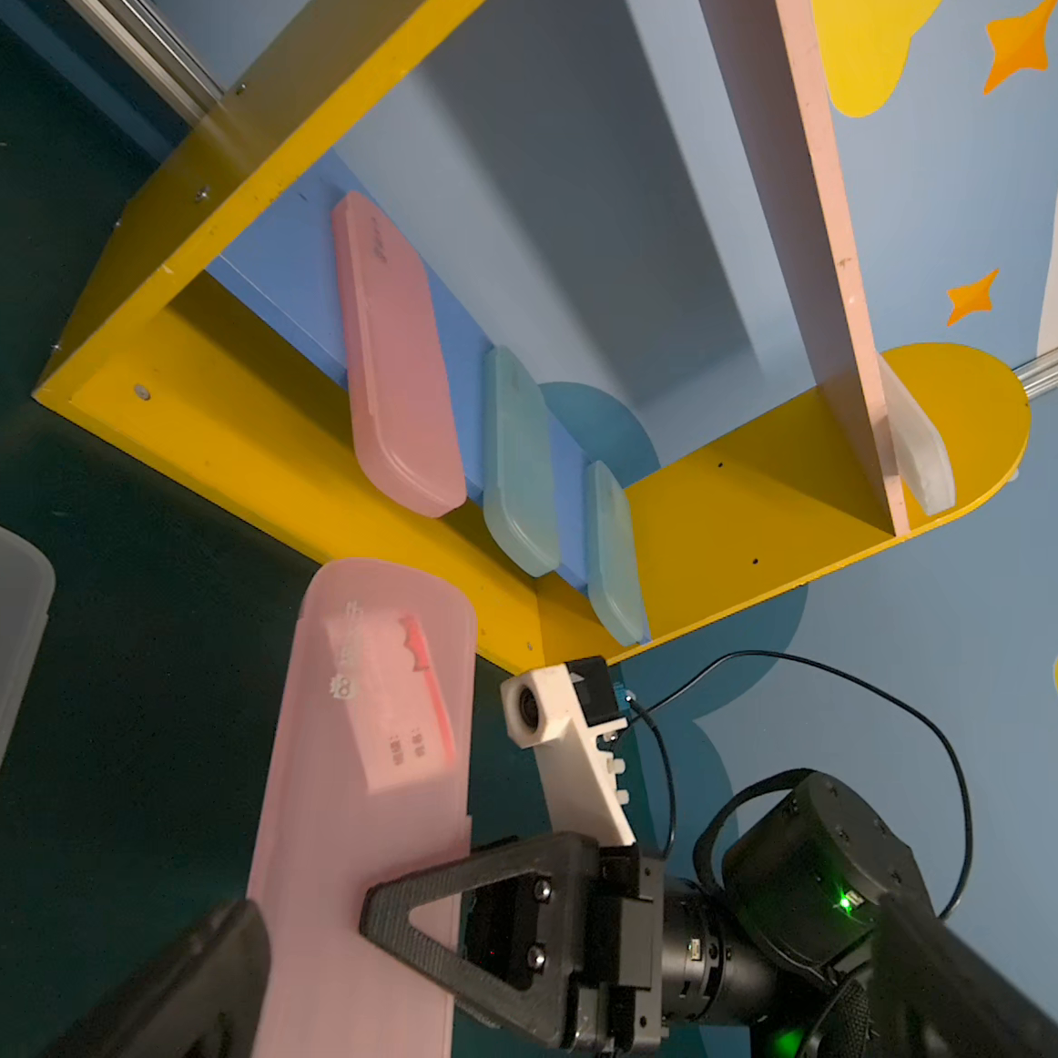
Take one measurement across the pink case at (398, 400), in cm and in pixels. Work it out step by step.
True span ≈ 20.2 cm
Edges: (363, 196), (418, 512)
Apparent span = √((418 - 363)² + (512 - 196)²) = 321 px
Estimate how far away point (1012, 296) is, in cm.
74.4
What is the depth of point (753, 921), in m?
0.258
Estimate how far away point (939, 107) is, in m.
0.560
